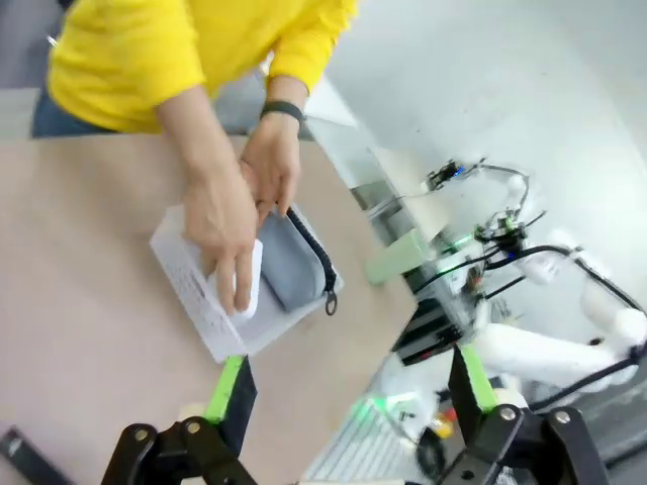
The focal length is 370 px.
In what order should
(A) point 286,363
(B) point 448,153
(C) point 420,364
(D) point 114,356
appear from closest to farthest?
(D) point 114,356 < (A) point 286,363 < (C) point 420,364 < (B) point 448,153

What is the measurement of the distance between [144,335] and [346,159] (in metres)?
1.53

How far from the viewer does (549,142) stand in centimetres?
270.5

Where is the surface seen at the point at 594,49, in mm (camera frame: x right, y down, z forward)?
(2187, -1605, 2054)

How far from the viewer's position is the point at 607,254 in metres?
2.64

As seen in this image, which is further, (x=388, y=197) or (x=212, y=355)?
(x=388, y=197)

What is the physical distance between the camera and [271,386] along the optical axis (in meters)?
0.51

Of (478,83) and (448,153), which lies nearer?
(478,83)

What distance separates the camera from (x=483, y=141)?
9.913ft

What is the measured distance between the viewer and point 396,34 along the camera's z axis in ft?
9.29

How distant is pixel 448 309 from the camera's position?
6.637ft

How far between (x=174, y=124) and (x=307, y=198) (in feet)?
1.77

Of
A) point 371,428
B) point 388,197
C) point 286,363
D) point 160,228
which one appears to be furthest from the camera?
point 388,197

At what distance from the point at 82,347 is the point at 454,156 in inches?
132.63

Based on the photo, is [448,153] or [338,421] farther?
[448,153]

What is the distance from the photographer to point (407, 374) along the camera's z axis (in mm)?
946

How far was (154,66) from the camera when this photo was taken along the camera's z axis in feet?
1.08

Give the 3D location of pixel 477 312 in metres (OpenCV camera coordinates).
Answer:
(0.996, 0.419, 2.212)

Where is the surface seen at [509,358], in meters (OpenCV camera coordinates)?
(0.421, 0.251, 0.737)

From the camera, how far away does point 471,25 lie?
2.74 meters

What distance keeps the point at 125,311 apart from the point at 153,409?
0.12 meters

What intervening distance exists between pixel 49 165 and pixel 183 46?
244mm

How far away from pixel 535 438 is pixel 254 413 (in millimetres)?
445
